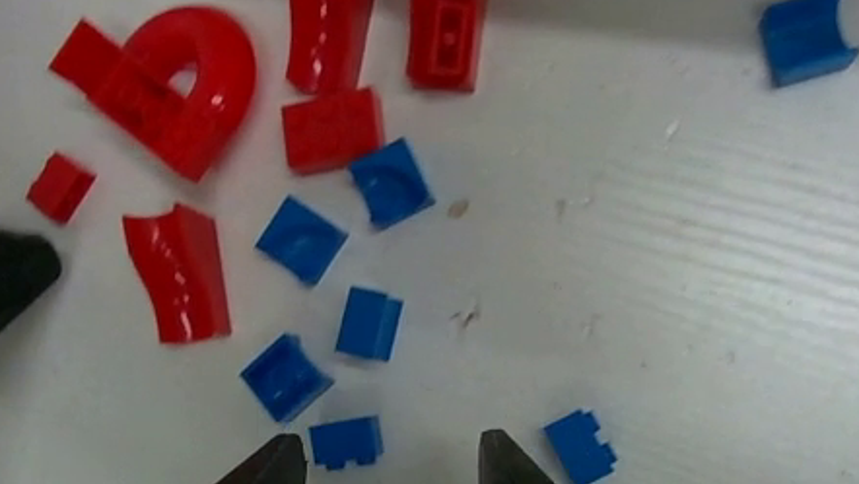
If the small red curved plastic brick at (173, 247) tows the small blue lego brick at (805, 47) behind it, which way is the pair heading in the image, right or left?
Left
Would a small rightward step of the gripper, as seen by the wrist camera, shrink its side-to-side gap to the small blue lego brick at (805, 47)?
Yes
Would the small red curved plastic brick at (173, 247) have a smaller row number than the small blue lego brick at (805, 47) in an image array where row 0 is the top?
No
